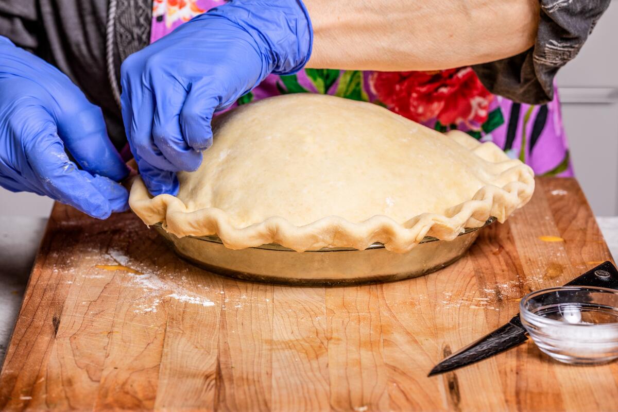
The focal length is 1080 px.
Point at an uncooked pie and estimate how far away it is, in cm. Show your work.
Location: (336, 179)
Edges: (132, 186), (531, 176)
Apparent size = √((531 − 132)² + (186 − 176)²) = 399 px
Actual size ≈ 25.5 cm
Depth = focal length × actual size / apparent size = 1080 × 25.5 / 399 = 69.0 cm
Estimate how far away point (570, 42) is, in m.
0.744
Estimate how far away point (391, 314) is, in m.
0.667
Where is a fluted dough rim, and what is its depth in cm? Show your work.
Location: (339, 225)
Edges: (147, 222), (527, 201)
Apparent size = √((527 − 147)² + (222 − 201)²) = 381 px
Actual size ≈ 23.5 cm
Depth = focal length × actual size / apparent size = 1080 × 23.5 / 381 = 66.6 cm
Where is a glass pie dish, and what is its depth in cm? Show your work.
Location: (321, 259)
Edges: (167, 242), (459, 257)
Apparent size = √((459 − 167)² + (257 − 242)²) = 292 px
Actual size ≈ 18.7 cm
Depth = focal length × actual size / apparent size = 1080 × 18.7 / 292 = 69.2 cm
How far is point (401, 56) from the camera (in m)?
0.763
